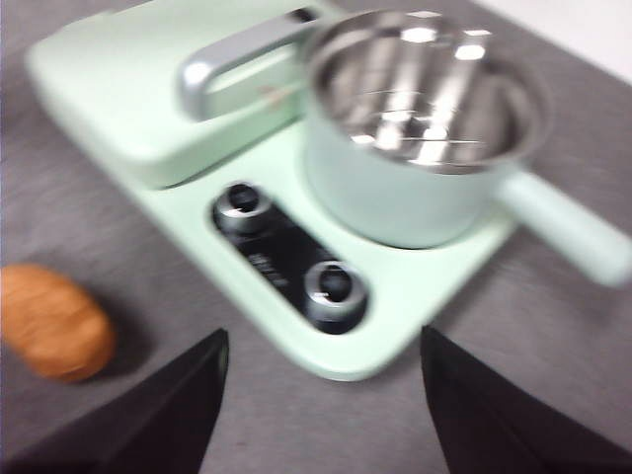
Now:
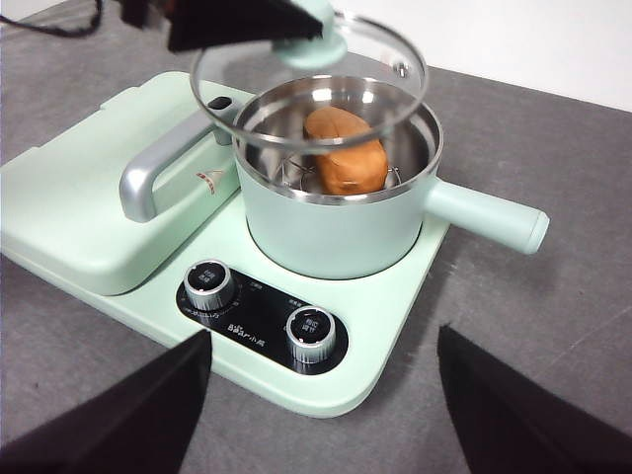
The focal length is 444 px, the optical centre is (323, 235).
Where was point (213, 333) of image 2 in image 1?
[235, 257]
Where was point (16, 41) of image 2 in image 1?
out of view
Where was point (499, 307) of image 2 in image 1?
[539, 324]
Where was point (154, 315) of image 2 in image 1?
[180, 221]
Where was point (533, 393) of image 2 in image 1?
on the gripper
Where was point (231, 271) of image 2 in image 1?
[270, 200]
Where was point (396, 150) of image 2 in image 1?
[484, 121]
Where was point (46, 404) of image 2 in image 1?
[57, 274]
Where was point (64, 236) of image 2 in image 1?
[112, 112]
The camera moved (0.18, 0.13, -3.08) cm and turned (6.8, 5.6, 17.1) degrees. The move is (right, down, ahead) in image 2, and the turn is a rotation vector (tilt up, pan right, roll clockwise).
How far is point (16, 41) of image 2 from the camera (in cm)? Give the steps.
Match in image 1: out of view, so can't triangulate
Depth by eye ~ 74.9 cm
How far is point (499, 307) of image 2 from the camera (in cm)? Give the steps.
Match in image 1: (539, 324)
Lens distortion: small
Without the rotation = (539, 324) rotated by (-6.8, -5.6, -17.1) degrees = (516, 314)
Shift in x = 516 - 499 = 17 px
Pixels from centre = 516 - 323 = 193 px
Depth = (focal length * move right - pixels from centre * move ahead) / shift = (444 * 0.18 - 193 * (-3.08)) / 17 = (79.92 - (-594.44)) / 17 = 674.36 / 17 = 39.7 cm
